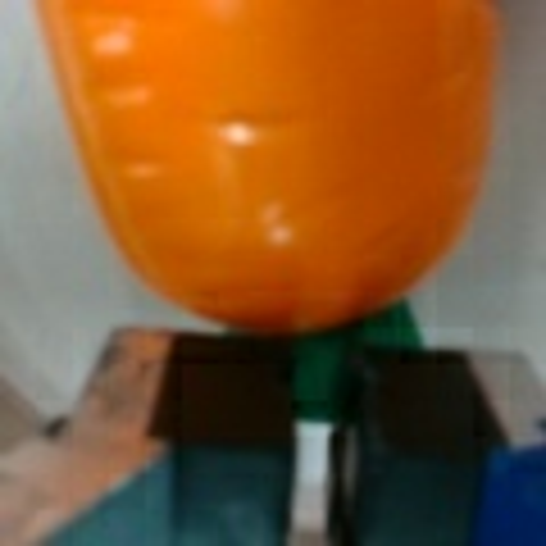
From where the picture was taken, the spot at pixel x=261, y=2 is about 8 centimeters away.
The camera depth at the spot at pixel x=320, y=129 is 9 centimeters.
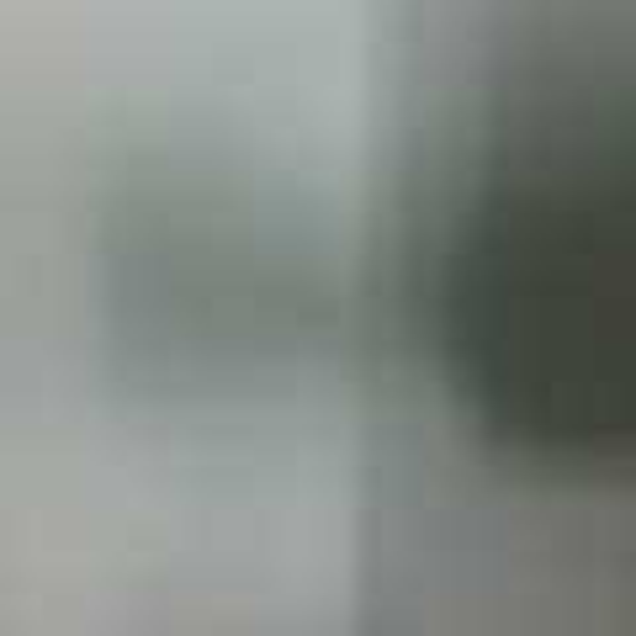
From where the picture was taken, the spot at pixel x=596, y=363 is about 21 centimeters away.
The camera depth at the spot at pixel x=60, y=484 is 22 centimeters.
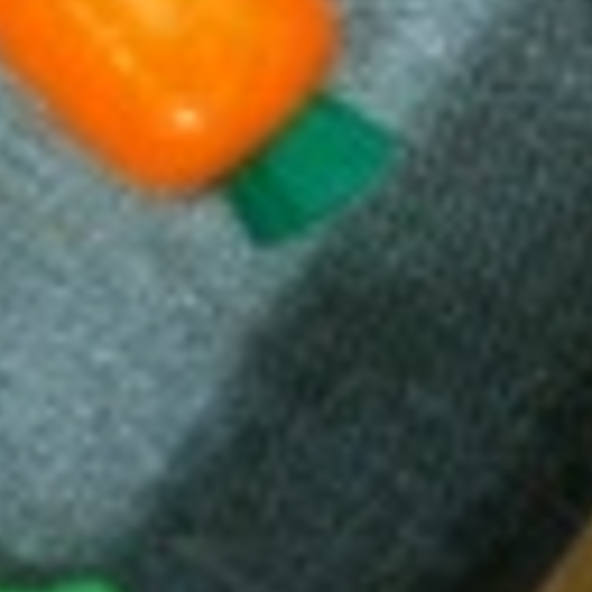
From where the picture was taken, the spot at pixel x=494, y=171 is about 19 centimeters away.
The camera depth at the spot at pixel x=457, y=235 is 19 centimeters.
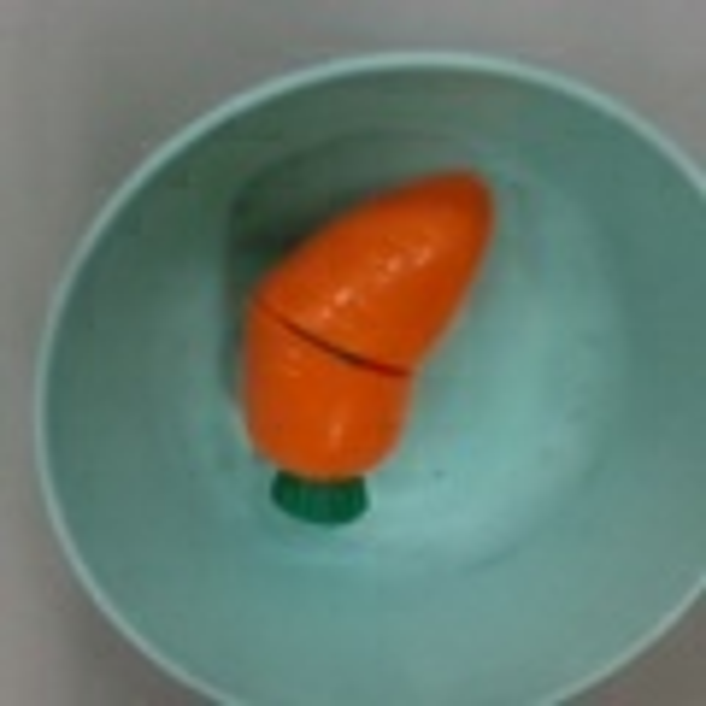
From where the picture was taken, the spot at pixel x=579, y=644 is about 18 centimeters away.
The camera depth at the spot at pixel x=150, y=167 is 14 centimeters.
